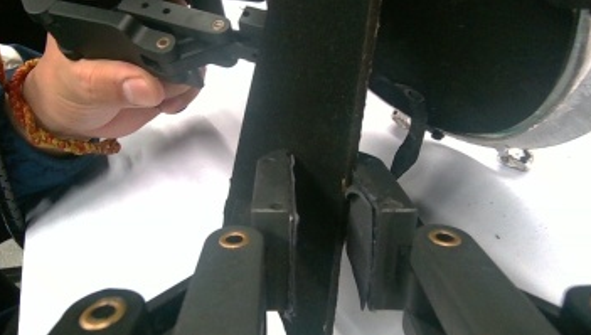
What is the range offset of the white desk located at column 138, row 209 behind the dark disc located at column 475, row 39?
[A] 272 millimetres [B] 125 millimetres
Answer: [B] 125 millimetres
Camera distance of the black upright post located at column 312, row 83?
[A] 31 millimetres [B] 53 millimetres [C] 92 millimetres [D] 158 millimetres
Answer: [C] 92 millimetres
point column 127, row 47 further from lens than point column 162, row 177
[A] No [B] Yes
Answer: [A] No
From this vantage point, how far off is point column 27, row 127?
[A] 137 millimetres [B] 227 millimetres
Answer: [B] 227 millimetres
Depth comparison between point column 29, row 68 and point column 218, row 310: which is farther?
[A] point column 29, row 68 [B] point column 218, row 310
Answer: [A] point column 29, row 68
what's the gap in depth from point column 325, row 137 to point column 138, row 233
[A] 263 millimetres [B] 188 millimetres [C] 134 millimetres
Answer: [C] 134 millimetres
